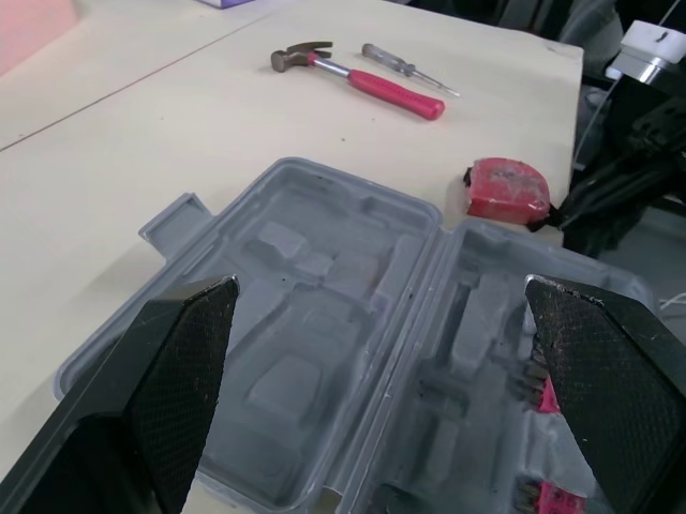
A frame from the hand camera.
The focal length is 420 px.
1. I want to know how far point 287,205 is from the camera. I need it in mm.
282 millimetres
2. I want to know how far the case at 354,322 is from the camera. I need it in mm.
224 millimetres
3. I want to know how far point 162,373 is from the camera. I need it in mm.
62 millimetres
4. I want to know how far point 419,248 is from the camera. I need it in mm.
255 millimetres
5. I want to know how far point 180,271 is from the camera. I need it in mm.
223 millimetres
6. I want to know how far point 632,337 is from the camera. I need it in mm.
66 millimetres
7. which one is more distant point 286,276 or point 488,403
Point 286,276
